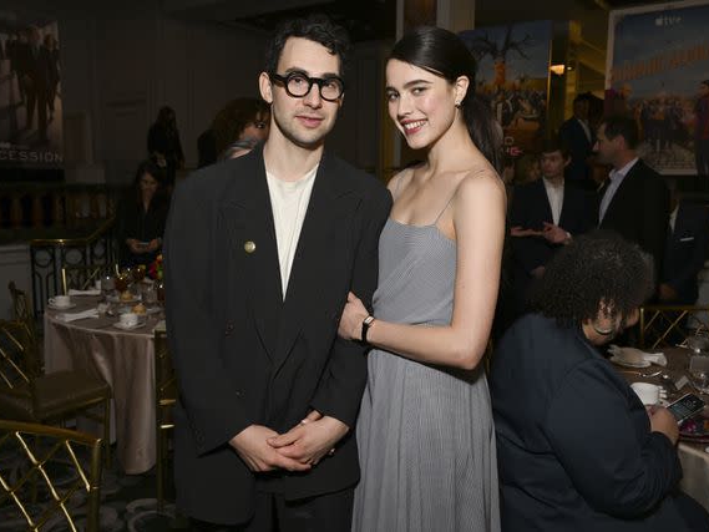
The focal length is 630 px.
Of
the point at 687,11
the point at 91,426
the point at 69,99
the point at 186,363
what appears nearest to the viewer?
the point at 186,363

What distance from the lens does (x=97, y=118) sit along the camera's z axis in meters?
10.2

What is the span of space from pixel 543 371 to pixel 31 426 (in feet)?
3.87

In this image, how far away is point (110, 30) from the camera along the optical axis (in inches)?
388

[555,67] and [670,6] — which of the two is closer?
[670,6]

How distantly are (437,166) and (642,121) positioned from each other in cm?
554

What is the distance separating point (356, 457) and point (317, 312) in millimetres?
403

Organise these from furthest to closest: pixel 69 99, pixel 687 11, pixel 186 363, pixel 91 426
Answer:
pixel 69 99
pixel 687 11
pixel 91 426
pixel 186 363

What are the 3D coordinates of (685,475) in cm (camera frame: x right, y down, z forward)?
(96, 61, 182)

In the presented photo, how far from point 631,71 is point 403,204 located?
19.0 ft

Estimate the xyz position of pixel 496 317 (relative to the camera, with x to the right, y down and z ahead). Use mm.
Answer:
(860, 309, 3812)

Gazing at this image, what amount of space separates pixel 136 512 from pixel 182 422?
5.95 feet

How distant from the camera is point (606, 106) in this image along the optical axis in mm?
6531

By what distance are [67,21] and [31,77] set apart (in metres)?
1.54

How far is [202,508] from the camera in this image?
1.41 meters

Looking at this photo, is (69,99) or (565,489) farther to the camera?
(69,99)

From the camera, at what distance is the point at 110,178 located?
1018 cm

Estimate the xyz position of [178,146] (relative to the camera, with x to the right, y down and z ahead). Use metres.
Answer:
(-2.28, -1.55, 8.23)

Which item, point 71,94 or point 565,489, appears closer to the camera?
point 565,489

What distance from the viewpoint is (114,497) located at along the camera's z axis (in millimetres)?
3096

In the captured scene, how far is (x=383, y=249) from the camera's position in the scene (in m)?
1.56

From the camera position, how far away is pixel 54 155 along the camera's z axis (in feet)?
29.5

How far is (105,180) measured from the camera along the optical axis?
10.2m
